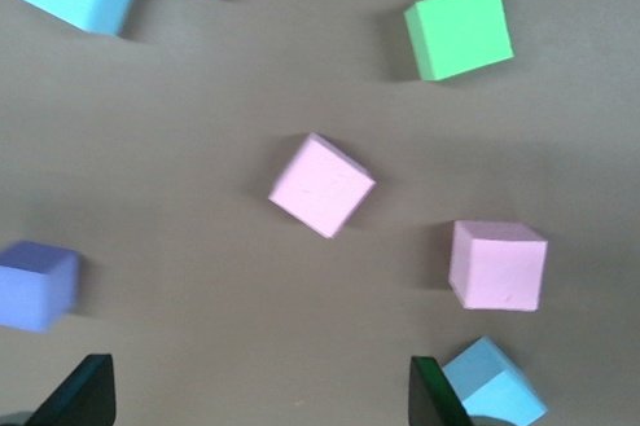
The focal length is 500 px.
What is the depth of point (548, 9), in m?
0.423
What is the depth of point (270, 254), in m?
0.489
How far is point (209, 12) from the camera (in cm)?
44.0
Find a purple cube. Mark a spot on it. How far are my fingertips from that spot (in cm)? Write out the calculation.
Where the fingertips would meet: pixel (261, 384), depth ≈ 16.4 cm
Purple cube: pixel (30, 285), depth ≈ 44.7 cm
Forward = object depth - fingertip depth = 44.7 - 16.4 = 28.3 cm
Right of the fingertips ≈ -22.5 cm
Down from the fingertips ≈ 1.9 cm
Straight-line distance = sqrt(forward^2 + right^2 + down^2) = sqrt(28.3^2 + (-22.5)^2 + 1.9^2) = 36.2 cm
